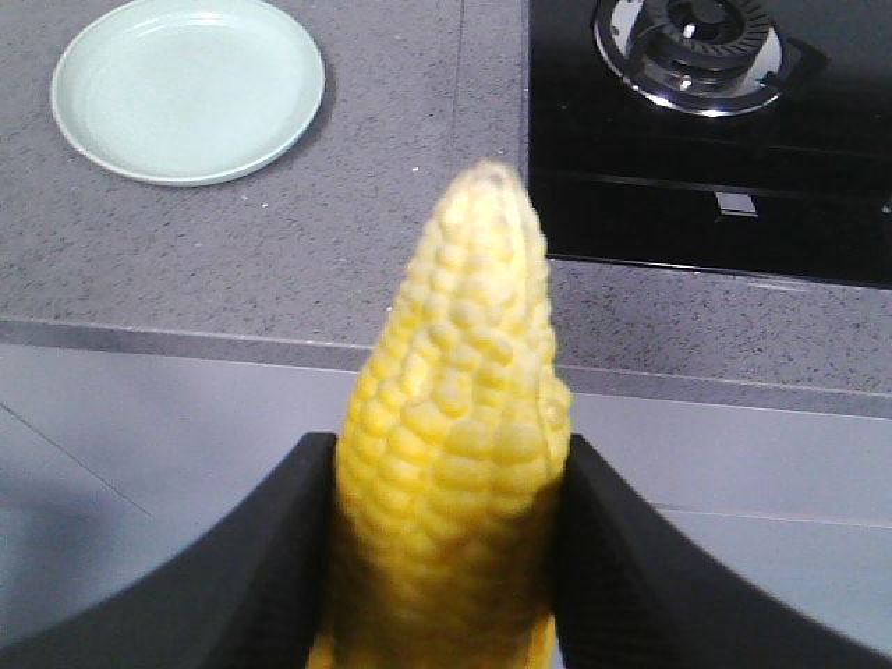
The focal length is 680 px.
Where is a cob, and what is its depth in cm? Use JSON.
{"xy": [450, 456], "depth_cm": 9.6}
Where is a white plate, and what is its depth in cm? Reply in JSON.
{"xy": [174, 91], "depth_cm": 54.6}
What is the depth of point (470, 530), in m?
0.098
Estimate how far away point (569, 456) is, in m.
0.107
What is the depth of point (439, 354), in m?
0.100
